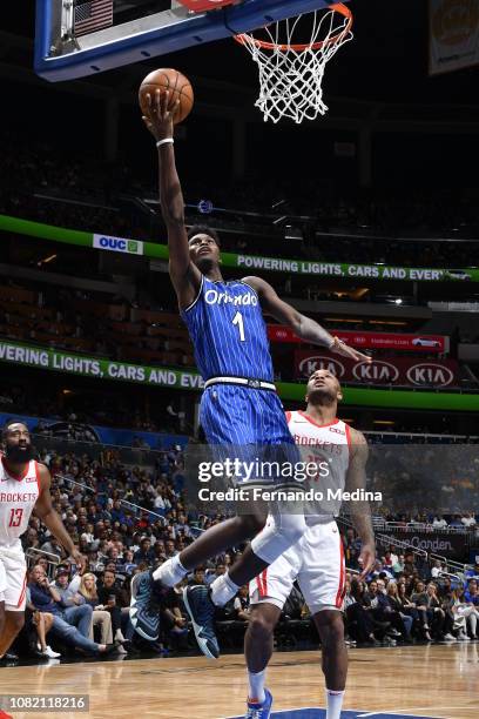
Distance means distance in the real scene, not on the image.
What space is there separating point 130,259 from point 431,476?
11.5 meters

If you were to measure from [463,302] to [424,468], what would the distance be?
8813 mm

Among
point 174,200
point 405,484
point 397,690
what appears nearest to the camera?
point 174,200

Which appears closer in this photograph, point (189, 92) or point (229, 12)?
point (189, 92)

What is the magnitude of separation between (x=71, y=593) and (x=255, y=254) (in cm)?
2207

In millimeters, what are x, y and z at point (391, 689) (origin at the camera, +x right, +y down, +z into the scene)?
(1525, 3304, 10516)

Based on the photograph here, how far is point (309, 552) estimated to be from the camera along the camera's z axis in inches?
256

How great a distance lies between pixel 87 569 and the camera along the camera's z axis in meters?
14.3

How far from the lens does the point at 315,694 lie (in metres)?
9.77

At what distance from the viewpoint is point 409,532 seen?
23875mm

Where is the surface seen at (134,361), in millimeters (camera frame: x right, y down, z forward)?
(-2971, 50, 29641)

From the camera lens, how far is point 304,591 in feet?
21.3

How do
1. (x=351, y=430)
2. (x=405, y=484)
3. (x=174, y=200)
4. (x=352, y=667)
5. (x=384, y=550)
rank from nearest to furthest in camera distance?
(x=174, y=200) < (x=351, y=430) < (x=352, y=667) < (x=384, y=550) < (x=405, y=484)

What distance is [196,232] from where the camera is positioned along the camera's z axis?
218 inches

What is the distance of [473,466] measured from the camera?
29469 mm

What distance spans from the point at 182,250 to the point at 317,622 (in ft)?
8.52

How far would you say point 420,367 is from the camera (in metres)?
33.4

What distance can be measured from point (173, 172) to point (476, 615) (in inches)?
661

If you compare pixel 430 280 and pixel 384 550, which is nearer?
pixel 384 550

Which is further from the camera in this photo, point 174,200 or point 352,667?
point 352,667

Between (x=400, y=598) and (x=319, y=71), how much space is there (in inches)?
423

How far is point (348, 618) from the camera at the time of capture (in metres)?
17.2

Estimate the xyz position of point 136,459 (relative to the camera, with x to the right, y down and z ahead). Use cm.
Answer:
(-234, 229, 2389)
